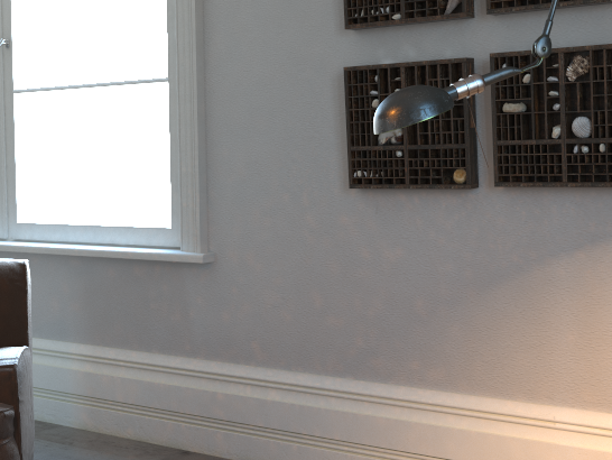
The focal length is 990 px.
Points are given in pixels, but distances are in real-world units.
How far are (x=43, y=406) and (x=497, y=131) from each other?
98.2 inches

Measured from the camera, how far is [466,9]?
10.1ft

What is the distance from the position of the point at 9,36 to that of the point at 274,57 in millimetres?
1574

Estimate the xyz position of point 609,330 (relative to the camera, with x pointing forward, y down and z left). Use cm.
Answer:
(293, 30, -91)

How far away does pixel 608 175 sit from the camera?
2843 mm

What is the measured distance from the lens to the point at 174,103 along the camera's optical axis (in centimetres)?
399

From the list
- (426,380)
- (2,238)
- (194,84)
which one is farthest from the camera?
(2,238)

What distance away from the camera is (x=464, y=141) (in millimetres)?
3144

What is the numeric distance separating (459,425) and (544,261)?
616 millimetres

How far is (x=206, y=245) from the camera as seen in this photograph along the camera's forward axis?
3.88 meters

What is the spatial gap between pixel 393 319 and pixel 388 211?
367 millimetres

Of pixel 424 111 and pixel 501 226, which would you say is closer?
pixel 424 111

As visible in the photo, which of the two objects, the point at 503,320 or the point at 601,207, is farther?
the point at 503,320

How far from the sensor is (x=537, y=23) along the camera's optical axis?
3.00 m

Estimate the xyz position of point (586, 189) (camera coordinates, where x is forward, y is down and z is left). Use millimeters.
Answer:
(2941, -123, -844)

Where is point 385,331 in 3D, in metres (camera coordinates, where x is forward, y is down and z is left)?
(3.41, 0.35, -0.27)

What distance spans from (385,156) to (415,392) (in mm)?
796

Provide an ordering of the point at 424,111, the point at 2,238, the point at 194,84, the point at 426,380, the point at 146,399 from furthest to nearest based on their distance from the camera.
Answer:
the point at 2,238
the point at 146,399
the point at 194,84
the point at 426,380
the point at 424,111

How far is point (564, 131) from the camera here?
2904mm

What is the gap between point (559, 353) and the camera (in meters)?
3.03

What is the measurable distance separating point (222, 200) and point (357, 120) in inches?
28.3

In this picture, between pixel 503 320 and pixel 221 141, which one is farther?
pixel 221 141

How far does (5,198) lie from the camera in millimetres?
4654
